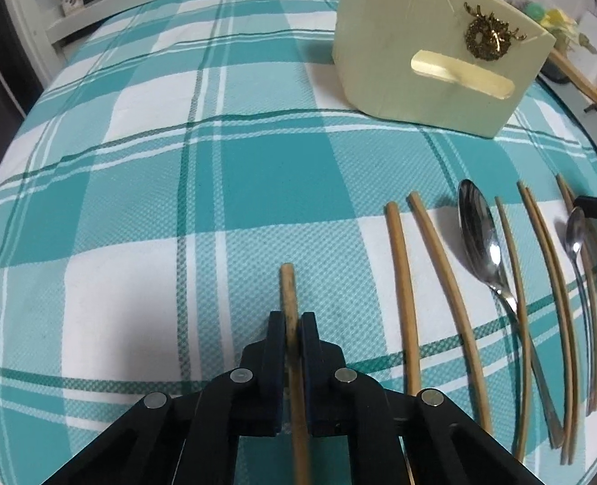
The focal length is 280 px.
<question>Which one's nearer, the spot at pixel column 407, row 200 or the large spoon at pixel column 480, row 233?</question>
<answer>The large spoon at pixel column 480, row 233.</answer>
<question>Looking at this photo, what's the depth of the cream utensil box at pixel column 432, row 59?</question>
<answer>About 13.9 centimetres.</answer>
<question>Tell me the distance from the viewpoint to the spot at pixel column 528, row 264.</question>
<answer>About 14.4 centimetres.</answer>
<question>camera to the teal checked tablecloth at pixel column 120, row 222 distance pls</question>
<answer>About 14.1 centimetres.</answer>
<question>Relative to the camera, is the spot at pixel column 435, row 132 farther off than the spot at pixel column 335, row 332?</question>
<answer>Yes.</answer>
